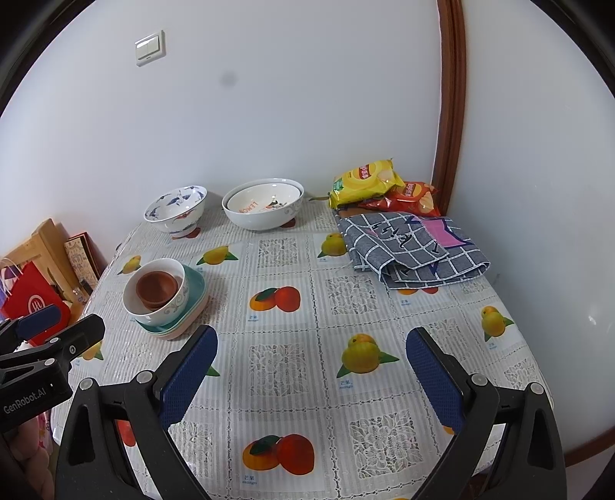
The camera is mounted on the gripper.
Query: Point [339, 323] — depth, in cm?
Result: 34.2 centimetres.
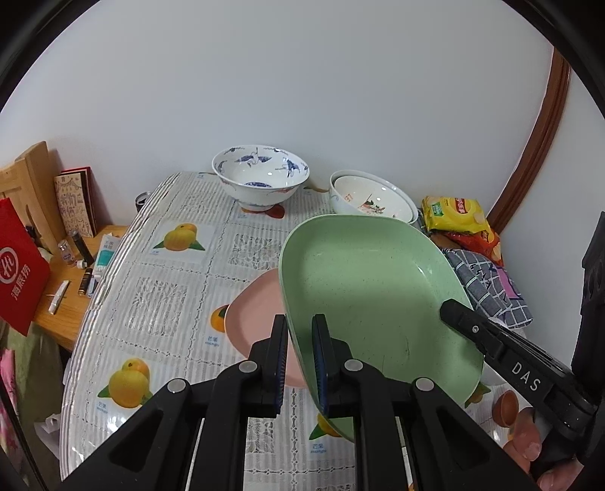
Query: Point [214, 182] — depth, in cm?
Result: 46.6 centimetres.
